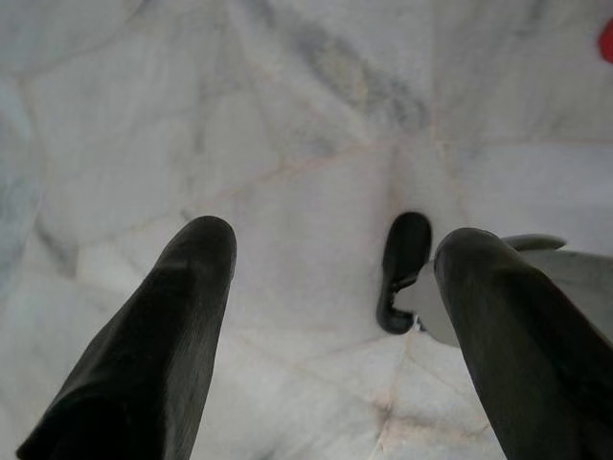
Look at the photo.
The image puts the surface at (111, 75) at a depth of 0.666 m.
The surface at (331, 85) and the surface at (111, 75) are 0.382 m apart.
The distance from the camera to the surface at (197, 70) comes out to 0.651 m.
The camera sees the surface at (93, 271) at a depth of 0.672 m.
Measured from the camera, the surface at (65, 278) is 0.676 m away.
